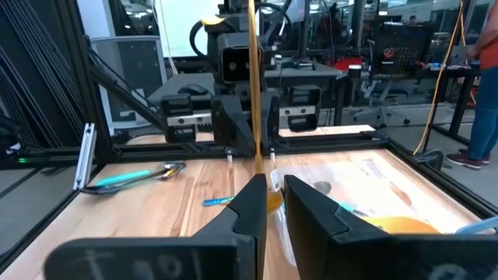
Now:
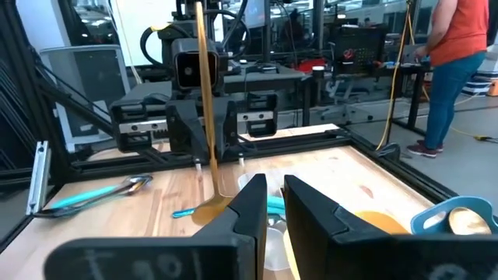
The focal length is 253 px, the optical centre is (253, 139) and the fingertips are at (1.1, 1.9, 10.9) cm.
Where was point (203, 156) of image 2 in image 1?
[249, 151]
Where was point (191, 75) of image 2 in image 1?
[234, 70]
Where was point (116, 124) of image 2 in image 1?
[164, 117]
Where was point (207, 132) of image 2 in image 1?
[254, 127]
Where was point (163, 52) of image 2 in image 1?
[208, 46]
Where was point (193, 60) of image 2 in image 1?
[238, 55]
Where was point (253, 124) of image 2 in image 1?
[294, 118]
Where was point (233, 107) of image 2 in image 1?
[276, 102]
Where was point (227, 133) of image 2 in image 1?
[270, 128]
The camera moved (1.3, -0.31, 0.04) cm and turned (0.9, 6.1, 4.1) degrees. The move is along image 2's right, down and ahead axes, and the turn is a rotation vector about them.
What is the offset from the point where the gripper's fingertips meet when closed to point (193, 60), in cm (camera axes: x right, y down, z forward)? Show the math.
Match in image 1: (238, 55)
Lens distortion: small
Corrected for the turn = (238, 55) rotated by (-0.9, -6.1, -4.1) degrees = (205, 61)
Parallax in x = 205 − 193 = 12 px
Pixels from centre = 205 − 253 = -48 px
Depth = (focal length × move right − pixels from centre × move ahead) / parallax = (253 × 1.3 − (-48) × 0.04) / 12 = (328.9 − (-1.92)) / 12 = 330.82 / 12 = 27.6 cm
Right of the camera = (x − centre x) × depth / focal length = (193 − 253) × 27.6 / 253 = -6.5 cm
Down from the camera = (y − centre y) × depth / focal length = (60 − 139) × 27.6 / 253 = -8.6 cm
Offset = (right, down, depth) − fingertips = (-6.5, -8.6, 27.6) − (1.1, 1.9, 10.9) = (-7.6, -10.5, 16.7) cm
Between the fingers? no
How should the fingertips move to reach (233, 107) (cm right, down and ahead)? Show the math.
Match in image 1: (276, 102)
Lens distortion: small, but the point shifts too little to triangulate reliably
Depth ≈ 27.5 cm
Right of the camera = (x − centre x) × depth / focal length = (233 − 253) × 27.5 / 253 = -2.2 cm
Down from the camera = (y − centre y) × depth / focal length = (107 − 139) × 27.5 / 253 = -3.5 cm
Offset = (right, down, depth) − fingertips = (-2.2, -3.5, 27.5) − (1.1, 1.9, 10.9) = (-3.3, -5.4, 16.6) cm
Between the fingers? no
